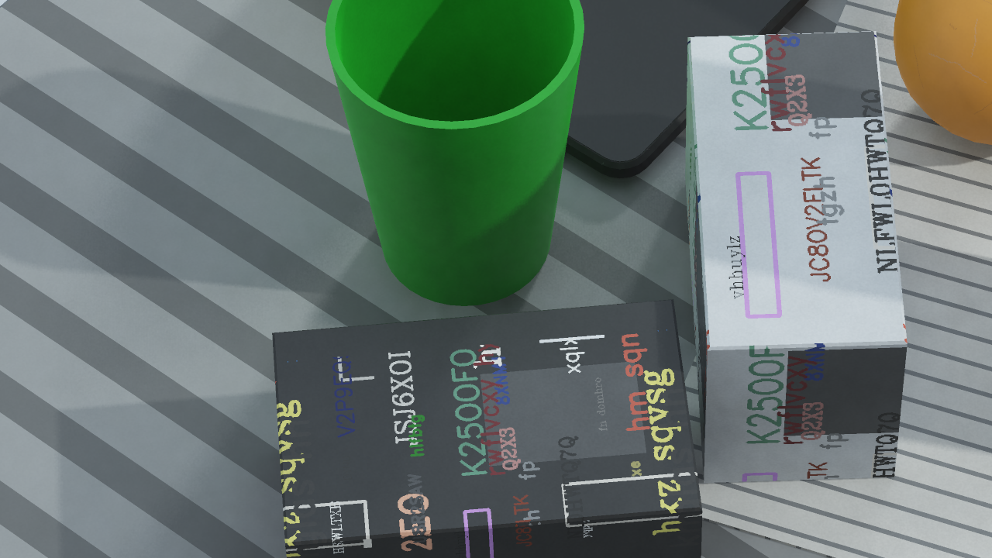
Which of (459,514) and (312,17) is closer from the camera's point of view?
(459,514)

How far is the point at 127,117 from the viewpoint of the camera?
4.459ft

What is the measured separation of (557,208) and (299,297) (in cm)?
9.2

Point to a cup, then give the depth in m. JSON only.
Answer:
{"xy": [459, 176], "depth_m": 1.237}

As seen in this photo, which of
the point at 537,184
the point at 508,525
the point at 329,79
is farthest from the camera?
the point at 329,79

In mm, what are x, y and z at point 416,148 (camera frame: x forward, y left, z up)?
(1227, 25, 40)

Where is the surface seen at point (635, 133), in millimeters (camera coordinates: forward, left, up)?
(1337, -47, 49)

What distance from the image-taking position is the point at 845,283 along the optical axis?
1216 mm

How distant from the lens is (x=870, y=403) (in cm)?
122.8

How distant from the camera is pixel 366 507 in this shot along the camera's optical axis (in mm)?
1188

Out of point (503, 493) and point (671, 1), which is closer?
point (503, 493)

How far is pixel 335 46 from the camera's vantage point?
48.58 inches

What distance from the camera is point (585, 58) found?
1357 millimetres

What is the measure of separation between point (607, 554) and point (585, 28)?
0.236m

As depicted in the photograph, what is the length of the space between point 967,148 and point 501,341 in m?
0.206

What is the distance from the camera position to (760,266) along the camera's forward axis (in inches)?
48.05

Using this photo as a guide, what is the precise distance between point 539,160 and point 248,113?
14.8 cm

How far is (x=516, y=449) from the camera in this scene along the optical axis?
3.934 ft
